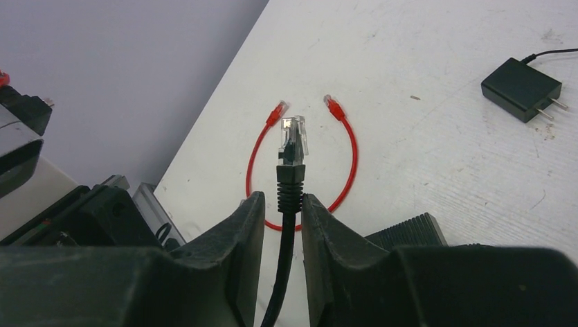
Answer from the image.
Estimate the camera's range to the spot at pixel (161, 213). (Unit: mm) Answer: About 567 millimetres
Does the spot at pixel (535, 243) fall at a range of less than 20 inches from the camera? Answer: Yes
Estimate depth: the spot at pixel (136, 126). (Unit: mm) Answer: About 590 millimetres
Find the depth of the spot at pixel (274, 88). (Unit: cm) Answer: About 49.9 centimetres
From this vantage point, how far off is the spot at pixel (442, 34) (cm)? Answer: About 35.1 centimetres
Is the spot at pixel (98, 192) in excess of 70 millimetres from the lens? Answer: Yes
